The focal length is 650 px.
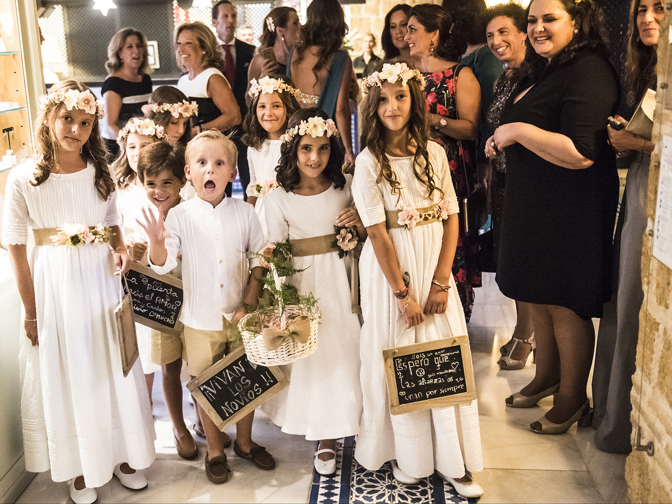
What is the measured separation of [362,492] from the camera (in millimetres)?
2632

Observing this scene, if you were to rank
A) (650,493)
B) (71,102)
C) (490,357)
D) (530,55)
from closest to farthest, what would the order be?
(650,493) → (71,102) → (530,55) → (490,357)

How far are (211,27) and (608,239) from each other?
5864mm

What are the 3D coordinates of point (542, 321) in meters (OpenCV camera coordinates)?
(0.99, 0.33, 3.12)

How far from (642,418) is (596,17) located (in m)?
1.62

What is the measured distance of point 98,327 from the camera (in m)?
2.53

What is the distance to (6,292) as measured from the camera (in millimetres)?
2675

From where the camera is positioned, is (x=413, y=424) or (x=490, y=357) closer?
(x=413, y=424)

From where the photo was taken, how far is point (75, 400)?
249 cm

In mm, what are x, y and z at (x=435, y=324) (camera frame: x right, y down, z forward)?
(398, 290, 2585)

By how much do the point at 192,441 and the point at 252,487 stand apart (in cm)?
42

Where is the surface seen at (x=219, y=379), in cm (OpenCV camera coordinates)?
(-47, 52, 262)

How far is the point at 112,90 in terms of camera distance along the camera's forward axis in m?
4.10

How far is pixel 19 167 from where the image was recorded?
8.04ft

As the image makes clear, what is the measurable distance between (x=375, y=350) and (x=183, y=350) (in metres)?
0.86

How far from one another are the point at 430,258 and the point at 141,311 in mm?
1190

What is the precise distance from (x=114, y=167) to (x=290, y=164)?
3.41 feet

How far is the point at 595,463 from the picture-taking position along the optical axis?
9.13ft

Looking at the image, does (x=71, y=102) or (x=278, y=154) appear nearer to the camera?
(x=71, y=102)

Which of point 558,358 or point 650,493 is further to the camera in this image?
point 558,358

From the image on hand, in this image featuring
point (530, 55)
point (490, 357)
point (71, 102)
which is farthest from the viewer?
point (490, 357)

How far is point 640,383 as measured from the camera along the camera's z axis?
78.1 inches

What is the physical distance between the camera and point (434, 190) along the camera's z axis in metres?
2.55
